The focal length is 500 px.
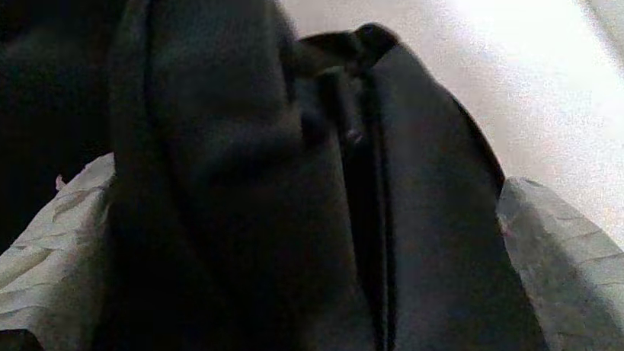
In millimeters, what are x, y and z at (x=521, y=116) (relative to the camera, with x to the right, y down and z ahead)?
(179, -50, 444)

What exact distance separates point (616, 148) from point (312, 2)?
0.318m

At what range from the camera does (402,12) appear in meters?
0.444

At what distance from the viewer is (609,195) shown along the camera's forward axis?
438 mm

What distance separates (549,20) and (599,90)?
92 mm

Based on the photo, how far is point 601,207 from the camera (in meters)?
0.421

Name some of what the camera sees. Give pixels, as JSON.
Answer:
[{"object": "bag", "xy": [259, 224]}]

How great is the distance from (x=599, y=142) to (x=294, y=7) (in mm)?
310

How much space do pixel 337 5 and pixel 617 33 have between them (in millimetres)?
380

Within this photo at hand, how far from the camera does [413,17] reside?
1.466ft

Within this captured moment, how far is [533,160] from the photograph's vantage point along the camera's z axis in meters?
0.416

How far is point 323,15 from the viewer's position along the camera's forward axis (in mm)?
392

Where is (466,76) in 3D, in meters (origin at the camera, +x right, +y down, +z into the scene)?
(0.130, -0.083, 0.437)

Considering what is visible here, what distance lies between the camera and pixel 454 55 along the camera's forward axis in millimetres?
445

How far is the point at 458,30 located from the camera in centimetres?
46.7
